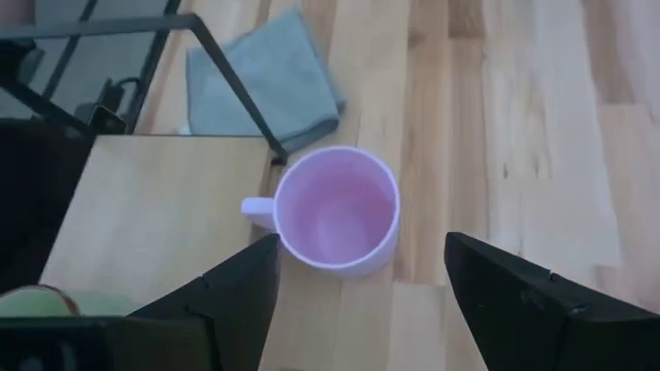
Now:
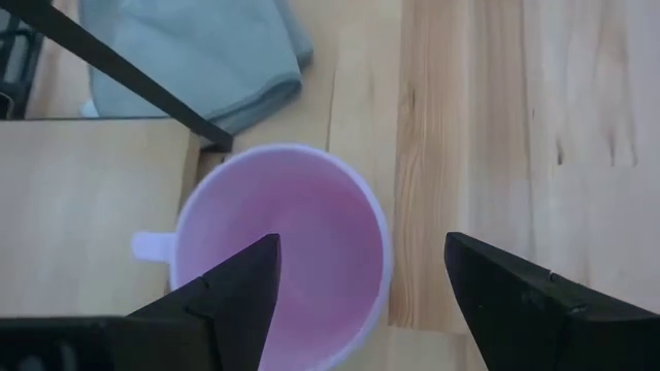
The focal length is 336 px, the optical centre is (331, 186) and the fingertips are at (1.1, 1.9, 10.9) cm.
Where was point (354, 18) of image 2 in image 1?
[373, 82]
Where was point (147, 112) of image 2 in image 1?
[231, 132]
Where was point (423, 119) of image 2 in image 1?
[418, 150]
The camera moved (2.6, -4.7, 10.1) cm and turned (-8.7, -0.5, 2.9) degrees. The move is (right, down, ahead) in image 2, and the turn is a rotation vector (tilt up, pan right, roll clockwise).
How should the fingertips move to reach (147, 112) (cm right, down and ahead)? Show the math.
In image 1: (231, 132)
Lens distortion: small
Without the rotation = (231, 132) rotated by (8.7, 0.5, -2.9) degrees = (227, 84)
Disparity in x = 227 - 147 = 80 px
Pixels from centre = 227 - 331 = -104 px
Depth = (focal length * move right - pixels from centre * move ahead) / disparity = (336 * 2.6 - (-104) * 10.1) / 80 = (873.6 - (-1050.4)) / 80 = 1924 / 80 = 24.1 cm
Right of the camera = (x - centre x) * depth / focal length = (147 - 331) * 24.1 / 336 = -13.2 cm
Down from the camera = (y - centre y) * depth / focal length = (112 - 186) * 24.1 / 336 = -5.3 cm
Offset = (right, down, depth) - fingertips = (-13.2, -5.3, 24.1) - (1.1, 1.9, 10.9) = (-14.3, -7.2, 13.2) cm
Between the fingers? no
